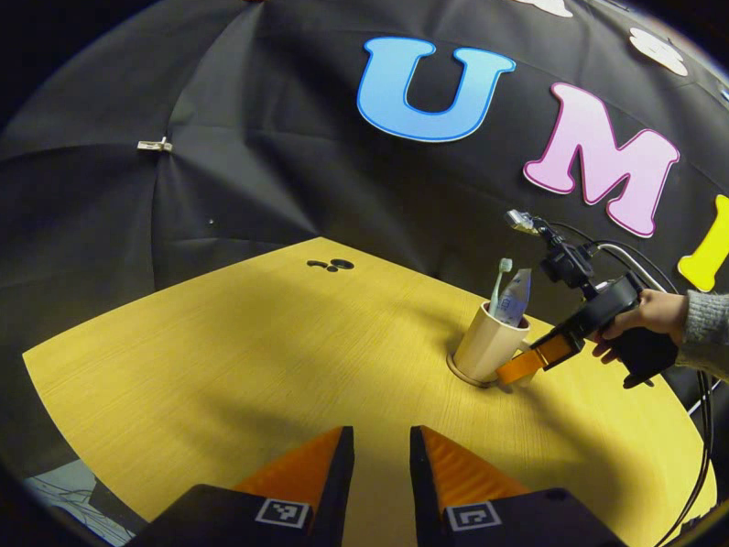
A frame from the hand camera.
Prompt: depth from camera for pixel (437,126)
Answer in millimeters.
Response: Pixel (437,126) sits about 539 mm away.

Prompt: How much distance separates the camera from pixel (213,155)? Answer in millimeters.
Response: Looks like 612 mm.

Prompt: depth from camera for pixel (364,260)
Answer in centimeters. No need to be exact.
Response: Roughly 72 cm.

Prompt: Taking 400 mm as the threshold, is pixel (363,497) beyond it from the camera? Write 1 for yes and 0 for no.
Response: 0

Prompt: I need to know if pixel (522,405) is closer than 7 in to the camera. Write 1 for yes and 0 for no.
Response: 0

